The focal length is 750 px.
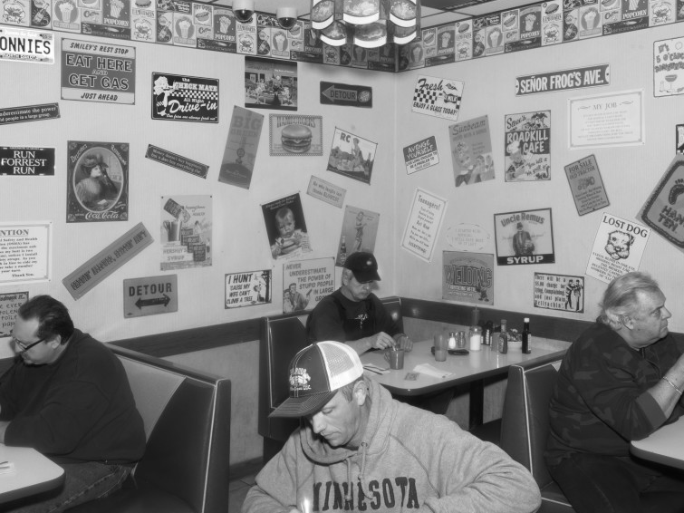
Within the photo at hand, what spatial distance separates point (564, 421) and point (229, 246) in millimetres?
2360

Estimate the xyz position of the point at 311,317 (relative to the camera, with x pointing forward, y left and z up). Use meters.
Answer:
(4.43, 0.18, -0.36)

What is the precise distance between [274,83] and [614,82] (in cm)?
204

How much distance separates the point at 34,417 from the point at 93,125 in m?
1.70

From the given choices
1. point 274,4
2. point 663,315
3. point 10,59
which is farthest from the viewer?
point 274,4

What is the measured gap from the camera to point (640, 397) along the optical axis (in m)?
2.71

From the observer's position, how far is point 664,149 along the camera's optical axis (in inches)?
154

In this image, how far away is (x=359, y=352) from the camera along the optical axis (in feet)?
13.7

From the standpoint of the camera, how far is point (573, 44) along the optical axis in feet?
14.1

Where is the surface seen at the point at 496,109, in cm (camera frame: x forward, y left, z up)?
(473, -99, 94)

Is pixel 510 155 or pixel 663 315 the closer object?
pixel 663 315

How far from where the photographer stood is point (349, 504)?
2.08 m

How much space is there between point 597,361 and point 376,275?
1.76 m

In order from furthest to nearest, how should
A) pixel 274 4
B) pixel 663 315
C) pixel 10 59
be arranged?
pixel 274 4
pixel 10 59
pixel 663 315

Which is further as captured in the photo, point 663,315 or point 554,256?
point 554,256

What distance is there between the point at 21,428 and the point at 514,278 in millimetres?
2964

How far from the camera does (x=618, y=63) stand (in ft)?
13.4

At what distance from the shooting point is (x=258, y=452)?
4.84 meters

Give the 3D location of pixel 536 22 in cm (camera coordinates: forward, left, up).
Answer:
(444, -117, 141)

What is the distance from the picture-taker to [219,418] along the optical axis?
3.08m

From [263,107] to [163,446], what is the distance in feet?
7.41

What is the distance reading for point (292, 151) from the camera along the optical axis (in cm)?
486

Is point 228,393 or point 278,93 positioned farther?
point 278,93
